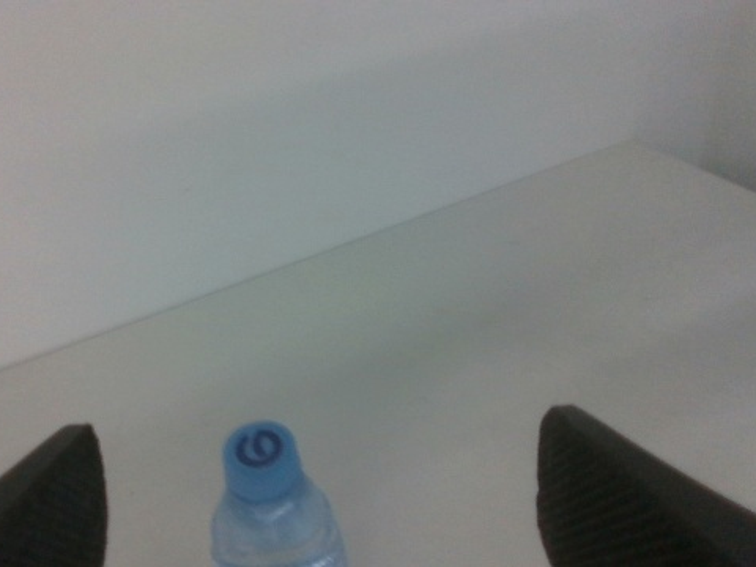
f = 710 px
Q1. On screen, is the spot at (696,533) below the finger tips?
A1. Yes.

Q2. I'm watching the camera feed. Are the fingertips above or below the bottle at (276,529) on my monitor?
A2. Above.

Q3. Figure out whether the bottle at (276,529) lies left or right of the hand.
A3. Left.

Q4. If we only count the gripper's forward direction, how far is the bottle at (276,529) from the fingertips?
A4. 12.9 centimetres.

